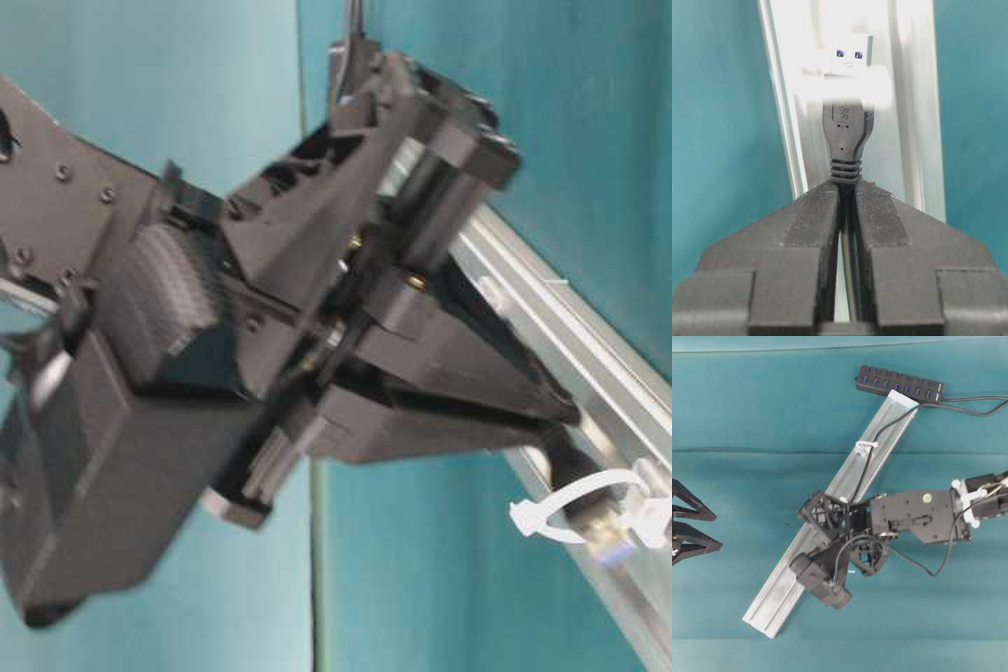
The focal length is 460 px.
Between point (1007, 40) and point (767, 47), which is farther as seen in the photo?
point (1007, 40)

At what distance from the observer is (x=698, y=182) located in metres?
0.181

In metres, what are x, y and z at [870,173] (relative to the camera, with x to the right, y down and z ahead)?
(0.013, 0.002, 0.195)

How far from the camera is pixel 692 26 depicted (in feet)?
0.537

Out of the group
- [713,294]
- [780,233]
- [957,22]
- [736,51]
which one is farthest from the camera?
[957,22]

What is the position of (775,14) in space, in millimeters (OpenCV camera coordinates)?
(-23, -55, 165)

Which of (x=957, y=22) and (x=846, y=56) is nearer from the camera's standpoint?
(x=846, y=56)

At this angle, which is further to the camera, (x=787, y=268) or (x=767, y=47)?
(x=767, y=47)

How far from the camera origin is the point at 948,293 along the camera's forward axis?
2.83 inches

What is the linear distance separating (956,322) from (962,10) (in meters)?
0.157

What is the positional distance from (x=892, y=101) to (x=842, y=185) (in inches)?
2.09

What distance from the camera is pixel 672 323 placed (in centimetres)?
6.7

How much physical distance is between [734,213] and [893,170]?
7.0 centimetres

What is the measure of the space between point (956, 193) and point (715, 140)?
11.5cm

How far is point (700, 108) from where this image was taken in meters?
0.173

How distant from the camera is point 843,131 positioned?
14.6 cm

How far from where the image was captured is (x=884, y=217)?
10.6cm

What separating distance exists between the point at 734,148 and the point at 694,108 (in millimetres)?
21

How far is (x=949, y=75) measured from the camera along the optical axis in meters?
0.200

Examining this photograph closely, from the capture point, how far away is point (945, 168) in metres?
0.213

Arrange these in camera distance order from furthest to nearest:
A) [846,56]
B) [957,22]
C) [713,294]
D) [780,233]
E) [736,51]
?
[957,22], [736,51], [846,56], [780,233], [713,294]

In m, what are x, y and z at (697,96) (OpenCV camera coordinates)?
(-0.053, -0.027, 0.171)
